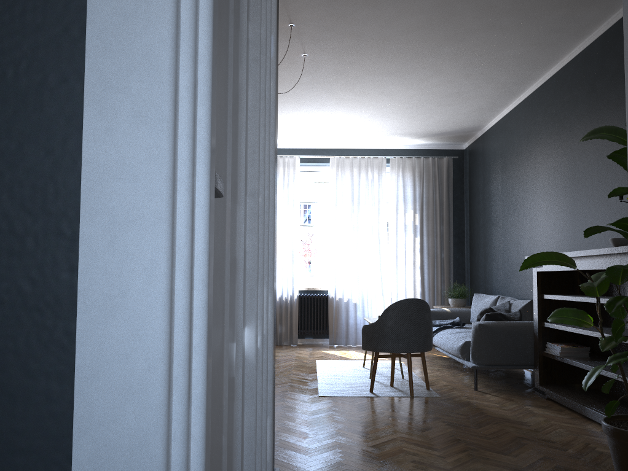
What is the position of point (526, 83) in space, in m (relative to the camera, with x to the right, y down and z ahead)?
(2.20, -1.58, 5.66)

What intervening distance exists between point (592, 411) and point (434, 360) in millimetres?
2846

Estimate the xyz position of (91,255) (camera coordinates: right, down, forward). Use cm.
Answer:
(-19, 2, 46)

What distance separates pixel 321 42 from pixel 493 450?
345cm

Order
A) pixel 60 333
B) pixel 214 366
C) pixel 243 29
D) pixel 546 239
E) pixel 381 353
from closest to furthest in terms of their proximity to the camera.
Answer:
pixel 60 333
pixel 214 366
pixel 243 29
pixel 546 239
pixel 381 353

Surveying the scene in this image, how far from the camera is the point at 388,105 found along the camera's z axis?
21.1ft

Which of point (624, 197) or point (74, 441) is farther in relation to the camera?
point (624, 197)

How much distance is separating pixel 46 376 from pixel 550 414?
4.10m

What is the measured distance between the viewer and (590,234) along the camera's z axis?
2769 millimetres

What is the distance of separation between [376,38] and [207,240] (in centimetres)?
451

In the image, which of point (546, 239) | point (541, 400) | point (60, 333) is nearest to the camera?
point (60, 333)

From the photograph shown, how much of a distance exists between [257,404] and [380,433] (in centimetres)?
223

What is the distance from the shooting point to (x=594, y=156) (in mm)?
4502

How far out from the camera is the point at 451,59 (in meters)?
5.07

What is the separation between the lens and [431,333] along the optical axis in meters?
4.66

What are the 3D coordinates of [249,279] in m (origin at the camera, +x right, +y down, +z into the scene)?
(-0.17, 0.11, 1.40)

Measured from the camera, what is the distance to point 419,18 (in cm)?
428

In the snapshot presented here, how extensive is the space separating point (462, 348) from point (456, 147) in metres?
4.14

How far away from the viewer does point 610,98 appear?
4274mm

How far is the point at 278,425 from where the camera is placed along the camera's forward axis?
3571mm

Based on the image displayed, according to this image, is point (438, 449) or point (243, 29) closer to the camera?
point (243, 29)

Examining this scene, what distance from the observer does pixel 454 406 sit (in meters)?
4.12

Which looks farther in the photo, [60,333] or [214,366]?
[214,366]
